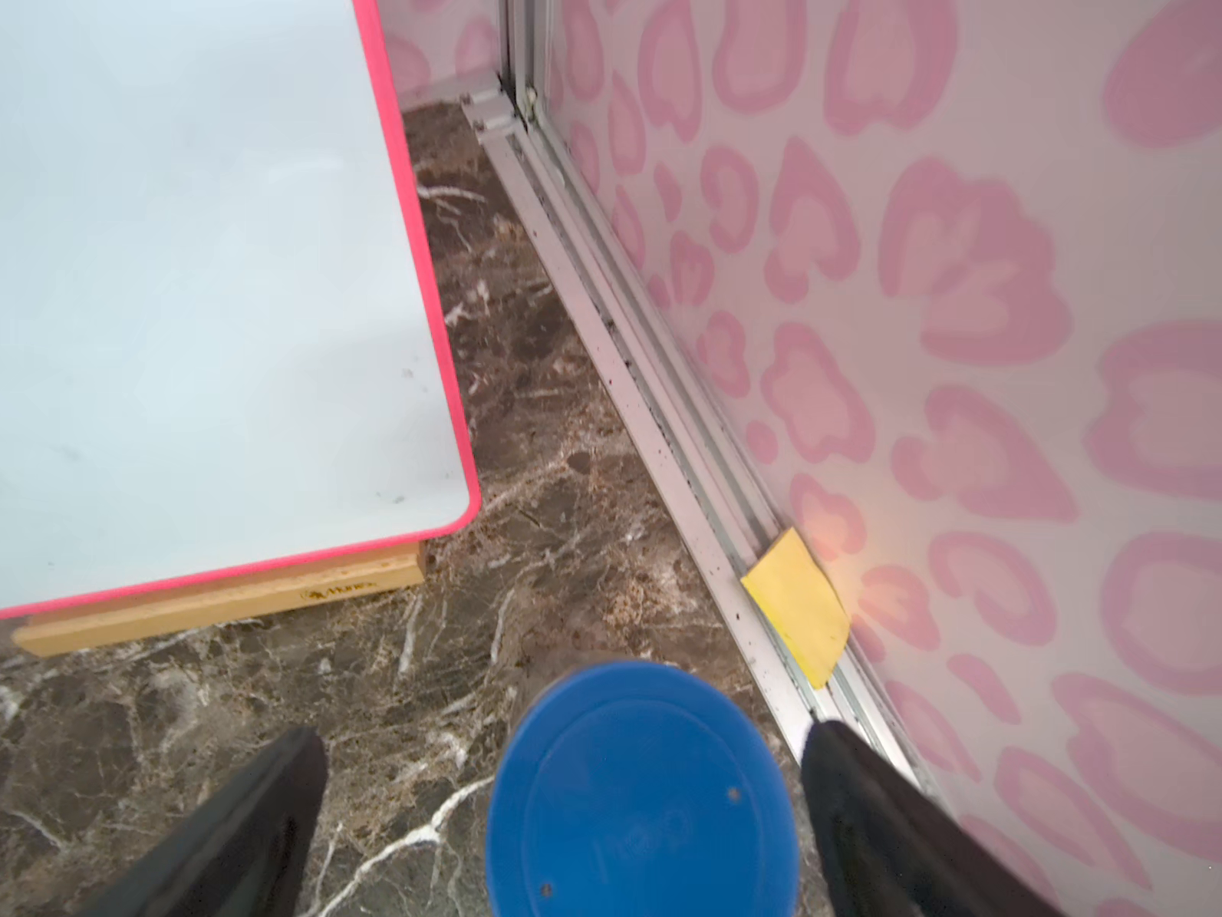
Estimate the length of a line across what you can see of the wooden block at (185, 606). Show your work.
Actual span ≈ 19.2 cm
Edges: (13, 640), (421, 562)
Span in pixels = √((421 − 13)² + (640 − 562)²) = 415 px
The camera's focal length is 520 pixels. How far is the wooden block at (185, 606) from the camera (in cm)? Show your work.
Depth = focal length × actual span ÷ span in pixels = 520 × 19.2 ÷ 415 = 24.1 cm
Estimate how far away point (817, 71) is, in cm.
23.8
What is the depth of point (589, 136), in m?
0.448
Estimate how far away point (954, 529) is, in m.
0.265
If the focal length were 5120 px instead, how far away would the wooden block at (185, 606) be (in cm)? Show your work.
Depth = focal length × actual span ÷ span in pixels = 5120 × 19.2 ÷ 415 = 236.9 cm
